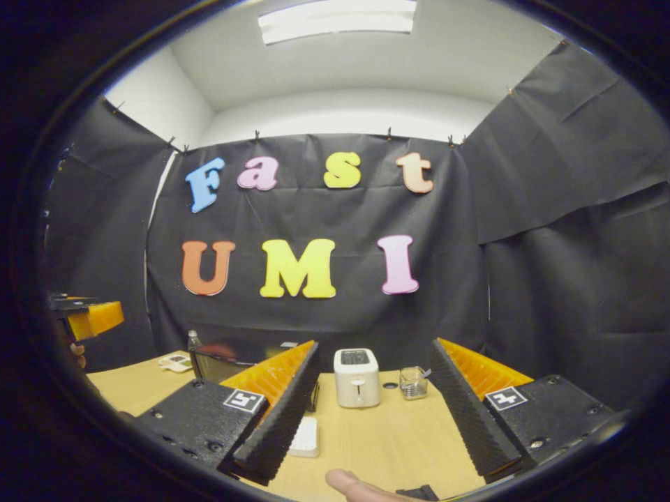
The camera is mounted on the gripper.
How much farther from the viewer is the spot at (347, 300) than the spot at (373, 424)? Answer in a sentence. It's 57.4 cm deeper.
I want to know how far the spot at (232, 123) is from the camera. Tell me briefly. Maybe 141.4 cm.
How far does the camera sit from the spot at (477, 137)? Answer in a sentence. The spot at (477, 137) sits about 89.7 cm away.
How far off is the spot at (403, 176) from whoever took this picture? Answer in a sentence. The depth is 111.0 cm.
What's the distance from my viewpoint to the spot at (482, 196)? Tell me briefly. About 94.5 cm from the camera.
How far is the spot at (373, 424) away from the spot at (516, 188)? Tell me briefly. roughly 108.9 cm
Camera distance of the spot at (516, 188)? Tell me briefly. 66.8 cm.
